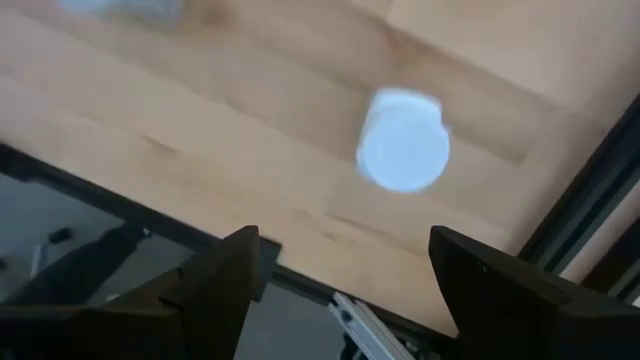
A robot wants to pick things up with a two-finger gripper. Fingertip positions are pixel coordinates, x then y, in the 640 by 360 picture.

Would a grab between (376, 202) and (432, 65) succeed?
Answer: Yes

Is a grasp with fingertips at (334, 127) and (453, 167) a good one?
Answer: Yes

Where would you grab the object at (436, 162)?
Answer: [[347, 173], [450, 98]]

